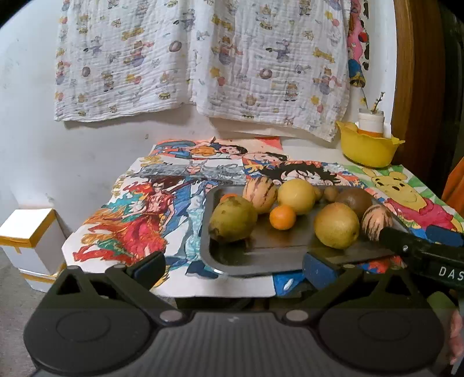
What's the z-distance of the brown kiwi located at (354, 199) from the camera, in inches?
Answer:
approximately 11.2 inches
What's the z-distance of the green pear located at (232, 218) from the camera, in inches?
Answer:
approximately 9.1 inches
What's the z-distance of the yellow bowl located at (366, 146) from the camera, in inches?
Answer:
approximately 18.9 inches
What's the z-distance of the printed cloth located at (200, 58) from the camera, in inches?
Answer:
approximately 18.1 inches
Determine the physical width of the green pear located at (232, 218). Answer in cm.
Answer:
approximately 5.0 centimeters
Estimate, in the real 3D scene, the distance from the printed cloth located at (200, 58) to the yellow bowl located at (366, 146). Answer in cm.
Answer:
approximately 49.2 centimeters
